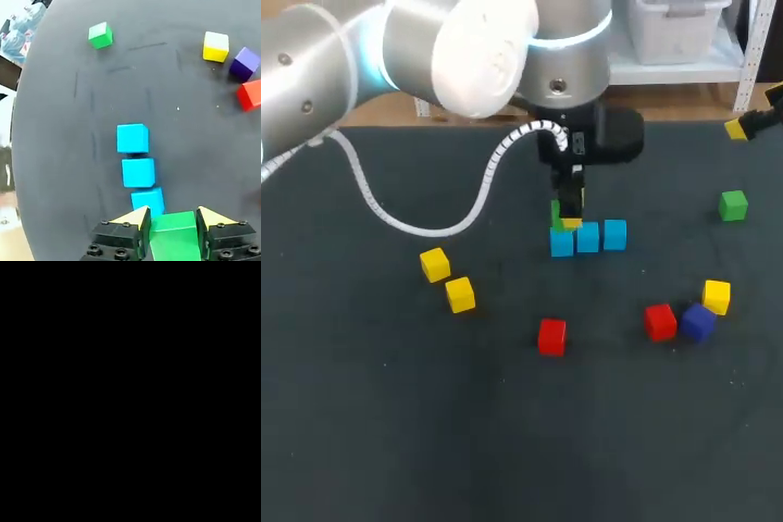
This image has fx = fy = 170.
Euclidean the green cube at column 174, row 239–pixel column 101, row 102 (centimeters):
19.8
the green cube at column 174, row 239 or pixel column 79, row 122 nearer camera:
green cube at column 174, row 239
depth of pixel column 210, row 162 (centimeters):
18.1
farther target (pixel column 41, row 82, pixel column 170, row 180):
pixel column 41, row 82
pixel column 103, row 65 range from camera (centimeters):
24.9
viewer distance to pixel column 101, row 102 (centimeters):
23.7
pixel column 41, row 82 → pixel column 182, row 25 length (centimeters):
27.4
